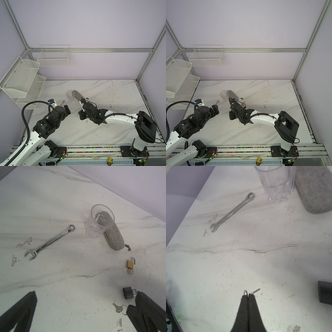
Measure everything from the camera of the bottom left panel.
- How far do the fingertips need to slide left or right to match up with the grey fabric case at pixel (114, 236) in inches?
= 4 right
- How far is the silver wrench at pixel (49, 242) laterally from where the fingertips are in inches?
= 5 left
- Measured only along the gripper's pointing direction, how far away from the fingertips is the silver wrench at pixel (49, 242) in inches?
= 9
